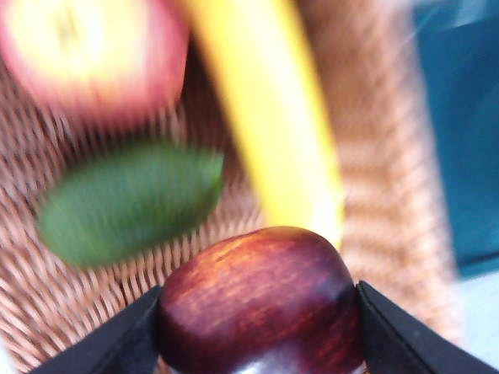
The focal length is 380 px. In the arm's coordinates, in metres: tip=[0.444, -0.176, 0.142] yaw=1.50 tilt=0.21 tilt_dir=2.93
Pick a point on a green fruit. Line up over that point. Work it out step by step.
Green fruit: pixel (132, 200)
Spot straight below the gripper: (264, 294)
Error right in the image ≈ -0.053 m
Error up in the image ≈ 0.026 m
Image right, in the arm's axes = (cos(yaw), sin(yaw)) = (cos(1.50), sin(1.50)) = (0.071, 0.997)
Image up, in the arm's axes = (-sin(yaw), cos(yaw)) = (-0.997, 0.071)
Move = error right × image right + error up × image up = -0.053 × (0.071, 0.997) + 0.026 × (-0.997, 0.071) = (-0.030, -0.051) m
Target = tip + move = (0.444, -0.176) + (-0.030, -0.051) = (0.414, -0.227) m
Length of the move = √((-0.030)² + (-0.051)²) = 0.059 m
Lined up before moving (within 0.02 m)? 0.059 ≥ 0.02, so no
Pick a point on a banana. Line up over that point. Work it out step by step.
Banana: pixel (252, 42)
Spot straight below the gripper: (264, 294)
Error right in the image ≈ -0.002 m
Error up in the image ≈ 0.090 m
Image right, in the arm's axes = (cos(yaw), sin(yaw)) = (cos(1.50), sin(1.50)) = (0.071, 0.997)
Image up, in the arm's axes = (-sin(yaw), cos(yaw)) = (-0.997, 0.071)
Move = error right × image right + error up × image up = -0.002 × (0.071, 0.997) + 0.090 × (-0.997, 0.071) = (-0.090, 0.004) m
Target = tip + move = (0.444, -0.176) + (-0.090, 0.004) = (0.354, -0.172) m
Length of the move = √((-0.090)² + 0.004²) = 0.090 m
Lined up before moving (within 0.02 m)? 0.090 ≥ 0.02, so no
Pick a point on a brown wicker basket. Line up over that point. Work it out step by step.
Brown wicker basket: pixel (46, 303)
Spot straight below the gripper: (264, 294)
Error right in the image ≈ -0.107 m
Error up in the image ≈ -0.030 m
Image right, in the arm's axes = (cos(yaw), sin(yaw)) = (cos(1.50), sin(1.50)) = (0.071, 0.997)
Image up, in the arm's axes = (-sin(yaw), cos(yaw)) = (-0.997, 0.071)
Move = error right × image right + error up × image up = -0.107 × (0.071, 0.997) + (-0.030) × (-0.997, 0.071) = (0.022, -0.109) m
Target = tip + move = (0.444, -0.176) + (0.022, -0.109) = (0.466, -0.285) m
Length of the move = √(0.022² + (-0.109)²) = 0.111 m
Lined up before moving (within 0.02 m)? 0.111 ≥ 0.02, so no
